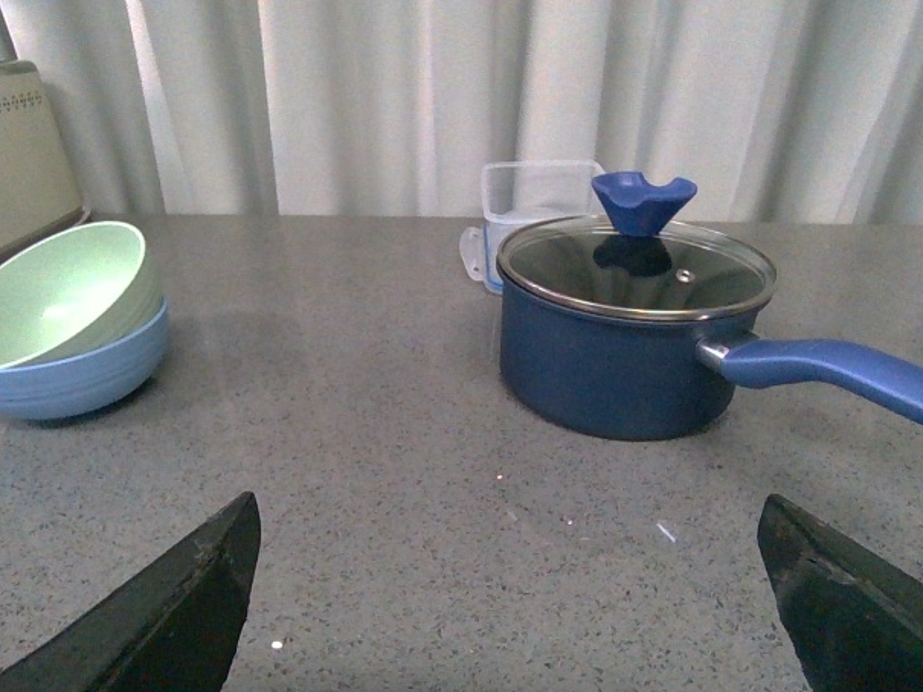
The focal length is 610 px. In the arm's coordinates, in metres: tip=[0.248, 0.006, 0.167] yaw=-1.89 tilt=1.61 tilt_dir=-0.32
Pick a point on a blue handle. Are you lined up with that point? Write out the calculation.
Blue handle: at (835, 375)
Going straight down, the gripper lands: below the image
Offset right in the image ~ 0.157 m
Offset up in the image ~ 0.153 m
Image right, in the arm's axes = (cos(yaw), sin(yaw)) = (cos(-1.89), sin(-1.89)) = (-0.314, -0.949)
Image up, in the arm's axes = (-sin(yaw), cos(yaw)) = (0.949, -0.314)
Move = offset right * image right + offset up * image up = 0.157 * (-0.314, -0.949) + 0.153 * (0.949, -0.314) = (0.096, -0.197) m
New position = tip + move = (0.248, 0.006) + (0.096, -0.197) = (0.344, -0.191) m
Length of the move = sqrt(0.096**2 + (-0.197)**2) = 0.219 m
Lined up (within 0.02 m)? 0.219 >= 0.02, so no
